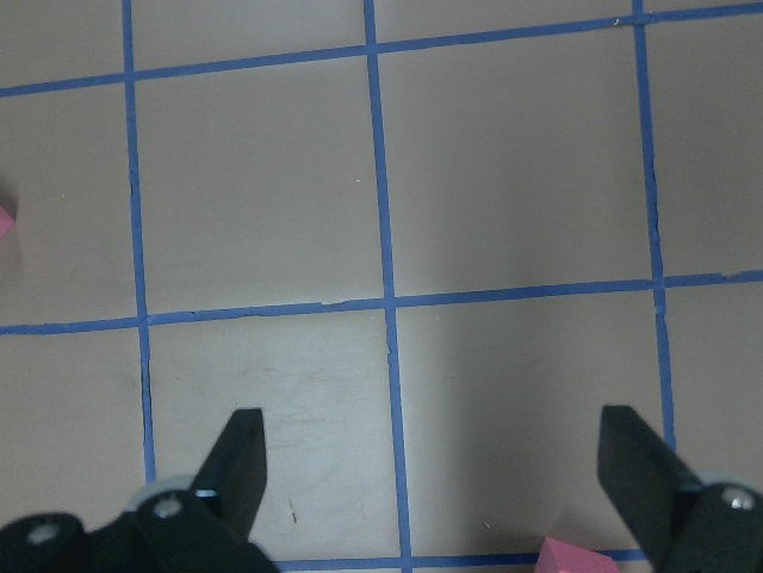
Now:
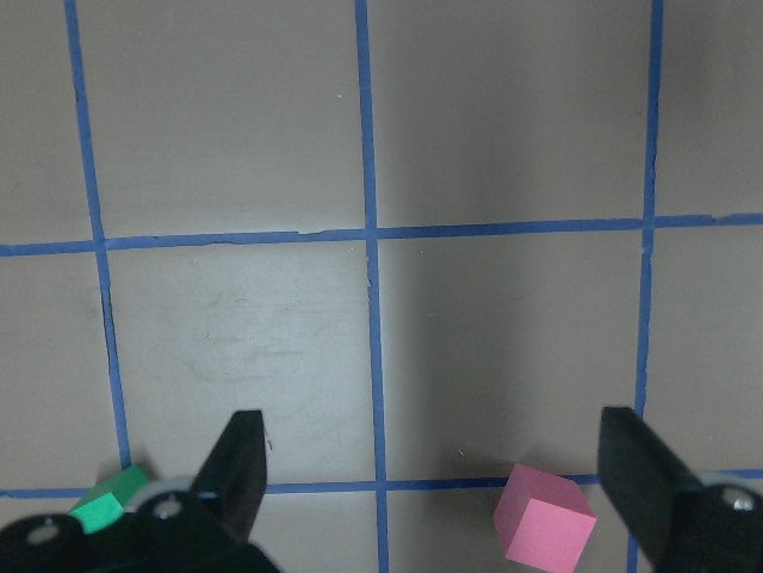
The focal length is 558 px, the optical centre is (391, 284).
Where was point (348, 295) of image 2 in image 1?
[369, 362]
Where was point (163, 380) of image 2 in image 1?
[194, 450]
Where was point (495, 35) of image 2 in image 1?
[495, 121]
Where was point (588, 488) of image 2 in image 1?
[625, 565]
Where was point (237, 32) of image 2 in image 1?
[269, 132]
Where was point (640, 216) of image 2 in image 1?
[650, 277]
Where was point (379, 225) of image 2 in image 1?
[397, 294]
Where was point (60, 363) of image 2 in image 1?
[99, 434]
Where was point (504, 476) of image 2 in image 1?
[535, 552]
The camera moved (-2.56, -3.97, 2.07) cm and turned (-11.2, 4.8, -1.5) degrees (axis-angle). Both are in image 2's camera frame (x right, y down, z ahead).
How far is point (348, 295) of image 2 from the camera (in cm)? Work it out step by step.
Match in image 1: (369, 362)
Lens distortion: small
With the camera's turn undone = (369, 362) rotated by (11.2, -4.8, 1.5) degrees = (322, 251)
Shift in y = 251 - 295 = -44 px
Pixels from centre = 251 - 284 = -33 px
Depth = (focal length · move down - pixels from centre · move ahead) / shift = (558 · (-3.97) - (-33) · 2.07) / (-44) = (-2215.26 - (-68.31)) / (-44) = -2146.95 / (-44) = 48.8 cm
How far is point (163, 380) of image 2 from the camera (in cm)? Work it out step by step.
Match in image 1: (194, 450)
Lens distortion: small
With the camera's turn undone = (194, 450) rotated by (11.2, -4.8, 1.5) degrees = (145, 334)
Shift in y = 334 - 380 = -46 px
Pixels from centre = 334 - 284 = 50 px
Depth = (focal length · move down - pixels from centre · move ahead) / shift = (558 · (-3.97) - 50 · 2.07) / (-46) = (-2215.26 - 103.5) / (-46) = -2318.76 / (-46) = 50.4 cm
